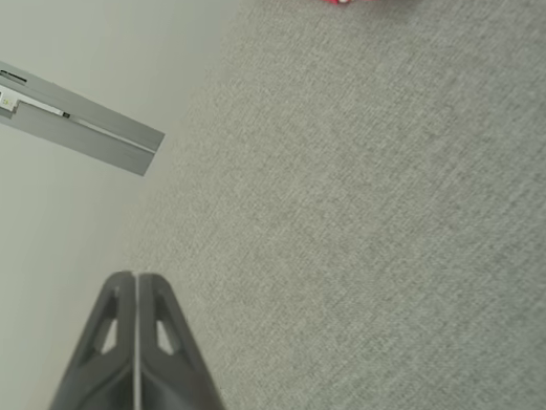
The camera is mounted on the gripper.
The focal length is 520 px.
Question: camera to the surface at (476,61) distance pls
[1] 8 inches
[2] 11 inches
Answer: [1]

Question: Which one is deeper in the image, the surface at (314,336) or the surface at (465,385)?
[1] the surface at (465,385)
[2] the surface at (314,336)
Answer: [2]

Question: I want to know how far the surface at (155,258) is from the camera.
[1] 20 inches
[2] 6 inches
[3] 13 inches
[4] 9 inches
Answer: [3]

